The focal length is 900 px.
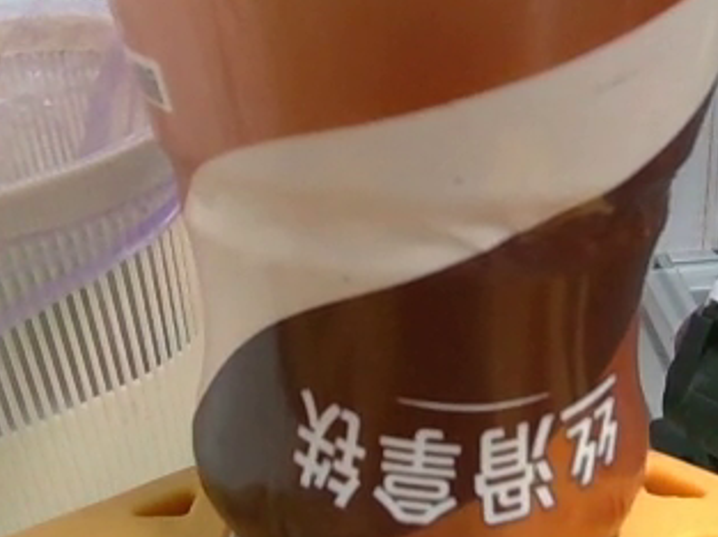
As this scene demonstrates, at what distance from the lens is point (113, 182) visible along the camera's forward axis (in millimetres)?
331

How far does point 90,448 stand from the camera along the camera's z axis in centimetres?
39.0

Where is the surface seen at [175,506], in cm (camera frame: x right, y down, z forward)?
(-1.6, 2.1, 8.3)

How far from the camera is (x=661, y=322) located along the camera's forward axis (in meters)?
0.701

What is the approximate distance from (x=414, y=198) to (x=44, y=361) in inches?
13.19

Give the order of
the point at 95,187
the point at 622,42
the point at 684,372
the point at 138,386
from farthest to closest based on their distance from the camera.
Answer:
1. the point at 684,372
2. the point at 138,386
3. the point at 95,187
4. the point at 622,42

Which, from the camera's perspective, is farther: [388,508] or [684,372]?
[684,372]

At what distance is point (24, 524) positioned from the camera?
0.394 meters

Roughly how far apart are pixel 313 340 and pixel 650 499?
0.041m

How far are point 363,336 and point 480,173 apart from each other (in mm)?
12

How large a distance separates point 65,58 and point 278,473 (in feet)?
1.644

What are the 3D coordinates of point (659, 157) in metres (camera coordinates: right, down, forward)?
(0.018, -0.007, 0.052)

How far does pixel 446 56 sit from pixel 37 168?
1.750 ft

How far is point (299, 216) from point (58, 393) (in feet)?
1.119

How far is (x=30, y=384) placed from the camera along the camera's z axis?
0.361m

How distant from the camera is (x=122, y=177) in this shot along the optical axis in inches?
13.14

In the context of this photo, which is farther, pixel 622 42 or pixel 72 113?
pixel 72 113

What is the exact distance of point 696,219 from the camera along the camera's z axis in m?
0.763

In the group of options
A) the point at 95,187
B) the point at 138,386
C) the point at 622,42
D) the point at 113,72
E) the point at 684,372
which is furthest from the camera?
the point at 113,72

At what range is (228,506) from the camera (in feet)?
0.216

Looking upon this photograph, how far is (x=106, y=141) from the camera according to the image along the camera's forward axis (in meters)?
0.532

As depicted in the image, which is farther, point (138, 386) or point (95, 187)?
point (138, 386)

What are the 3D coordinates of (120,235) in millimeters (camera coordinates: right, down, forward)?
(-91, -13, 347)
